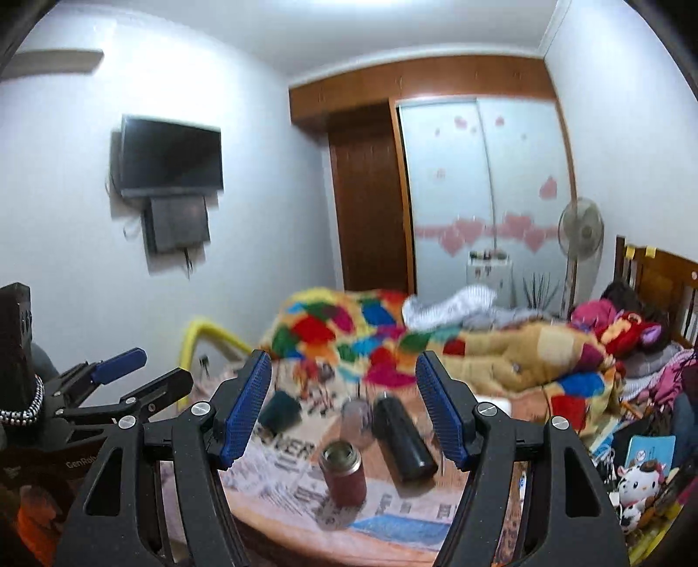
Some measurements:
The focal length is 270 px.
* **pixel of the dark green cup:** (281, 409)
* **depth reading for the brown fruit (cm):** can't see any brown fruit
* **colourful quilt (x, y):** (349, 332)
* **the black flask camera depth (cm):** 38.8
